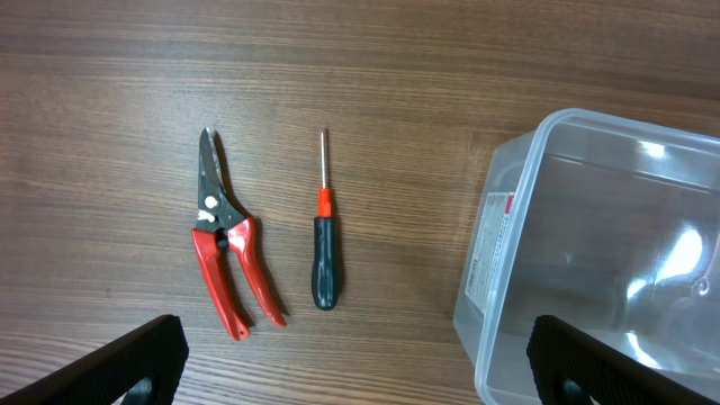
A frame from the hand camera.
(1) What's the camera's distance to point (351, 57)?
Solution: Approx. 11.7 inches.
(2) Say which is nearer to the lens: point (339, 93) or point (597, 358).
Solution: Point (597, 358).
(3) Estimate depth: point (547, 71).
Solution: Approx. 11.8 inches.
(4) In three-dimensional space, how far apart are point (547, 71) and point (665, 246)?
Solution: Approx. 7.2 inches.
